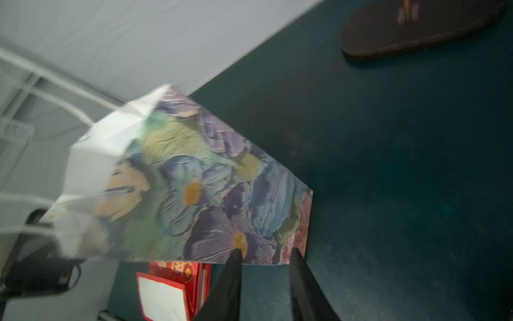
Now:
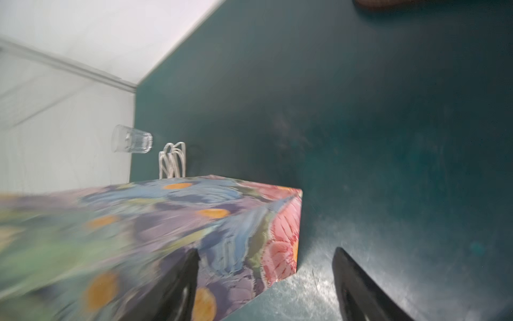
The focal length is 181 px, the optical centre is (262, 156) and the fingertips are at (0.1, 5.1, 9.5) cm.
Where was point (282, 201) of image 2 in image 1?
[302, 188]
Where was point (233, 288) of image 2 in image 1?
[260, 247]
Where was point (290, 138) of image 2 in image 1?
[300, 147]
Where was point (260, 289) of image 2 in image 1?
[276, 261]
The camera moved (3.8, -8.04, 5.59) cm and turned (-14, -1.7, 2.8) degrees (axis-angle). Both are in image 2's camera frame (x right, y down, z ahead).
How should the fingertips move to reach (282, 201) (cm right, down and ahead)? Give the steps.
Match in image 1: (302, 188)
Lens distortion: small
With the camera's turn undone = (302, 188) rotated by (14, 1.7, -2.8) degrees = (308, 141)
Parallax in y = 141 − 201 = -60 px
Pixels from centre = 141 − 156 = -15 px
Depth = (focal length × move down − pixels from centre × move ahead) ÷ parallax = (181 × (-8.04) − (-15) × 5.59) ÷ (-60) = (-1455.24 − (-83.85)) ÷ (-60) = -1371.39 ÷ (-60) = 22.9 cm
Right of the camera ≈ 2.5 cm
Down from the camera ≈ 5.3 cm
Offset = (right, down, depth) − fingertips = (2.5, 5.3, 22.9) − (0.1, 5.1, 9.5) = (2.4, 0.2, 13.4) cm
Is that point where the fingertips would close? no
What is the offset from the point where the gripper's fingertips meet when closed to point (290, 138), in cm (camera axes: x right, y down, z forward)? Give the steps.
Match in image 1: (300, 147)
Lens distortion: small
With the camera's turn undone = (300, 147) rotated by (14, 1.7, -2.8) degrees = (306, 99)
Parallax in y = 99 − 138 = -39 px
Pixels from centre = 99 − 156 = -57 px
Depth = (focal length × move down − pixels from centre × move ahead) ÷ parallax = (181 × (-8.04) − (-57) × 5.59) ÷ (-39) = (-1455.24 − (-318.63)) ÷ (-39) = -1136.61 ÷ (-39) = 29.1 cm
Right of the camera = (x − centre x) × depth ÷ focal length = (290 − 262) × 29.1 ÷ 181 = 4.5 cm
Down from the camera = (y − centre y) × depth ÷ focal length = (138 − 156) × 29.1 ÷ 181 = -2.9 cm
Offset = (right, down, depth) − fingertips = (4.5, -2.9, 29.1) − (0.1, 5.1, 9.5) = (4.4, -8.0, 19.6) cm
Is that point where the fingertips would close? no
